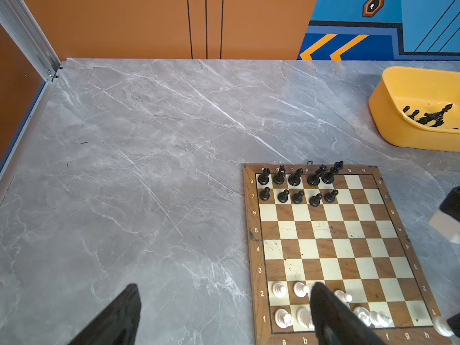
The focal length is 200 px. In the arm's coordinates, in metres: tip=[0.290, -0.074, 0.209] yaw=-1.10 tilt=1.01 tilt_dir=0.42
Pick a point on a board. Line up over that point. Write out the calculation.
Board: at (341, 244)
Spot straight below the gripper: (213, 306)
Offset right in the image ≈ 0.182 m
Offset up in the image ≈ 0.069 m
Image right, in the arm's axes = (cos(yaw), sin(yaw)) = (cos(-1.10), sin(-1.10)) = (0.454, -0.891)
Image up, in the arm's axes = (-sin(yaw), cos(yaw)) = (0.891, 0.454)
Move = offset right × image right + offset up × image up = 0.182 × (0.454, -0.891) + 0.069 × (0.891, 0.454) = (0.144, -0.131) m
New position = tip + move = (0.290, -0.074) + (0.144, -0.131) = (0.434, -0.205) m
Length of the move = √(0.144² + (-0.131)²) = 0.195 m
Lined up already (within 0.02 m)? 0.195 ≥ 0.02, so no
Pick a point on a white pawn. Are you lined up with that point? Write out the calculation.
White pawn: at (301, 289)
Spot straight below the gripper: (213, 306)
Offset right in the image ≈ 0.107 m
Offset up in the image ≈ 0.015 m
Image right, in the arm's axes = (cos(yaw), sin(yaw)) = (cos(-1.10), sin(-1.10)) = (0.454, -0.891)
Image up, in the arm's axes = (-sin(yaw), cos(yaw)) = (0.891, 0.454)
Move = offset right × image right + offset up × image up = 0.107 × (0.454, -0.891) + 0.015 × (0.891, 0.454) = (0.062, -0.089) m
New position = tip + move = (0.290, -0.074) + (0.062, -0.089) = (0.352, -0.163) m
Length of the move = √(0.062² + (-0.089)²) = 0.108 m
Lined up (within 0.02 m)? 0.108 ≥ 0.02, so no
